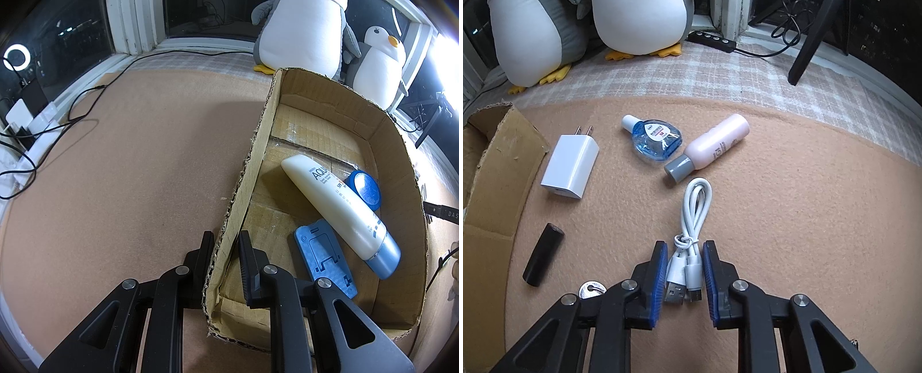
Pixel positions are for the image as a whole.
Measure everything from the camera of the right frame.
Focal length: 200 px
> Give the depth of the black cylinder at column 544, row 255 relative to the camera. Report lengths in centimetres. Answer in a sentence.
The distance between the lens and the black cylinder at column 544, row 255 is 11.1 centimetres.
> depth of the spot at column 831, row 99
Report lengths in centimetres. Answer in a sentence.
Measured from the camera, the spot at column 831, row 99 is 19.2 centimetres away.
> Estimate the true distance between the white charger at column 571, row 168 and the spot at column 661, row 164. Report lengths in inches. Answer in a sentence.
The segment joining the white charger at column 571, row 168 and the spot at column 661, row 164 has a length of 2.7 inches.
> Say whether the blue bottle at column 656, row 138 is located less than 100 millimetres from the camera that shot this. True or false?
False.
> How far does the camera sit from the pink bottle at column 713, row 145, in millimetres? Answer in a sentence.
The camera sees the pink bottle at column 713, row 145 at a depth of 138 millimetres.
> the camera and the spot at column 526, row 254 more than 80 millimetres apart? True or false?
True.
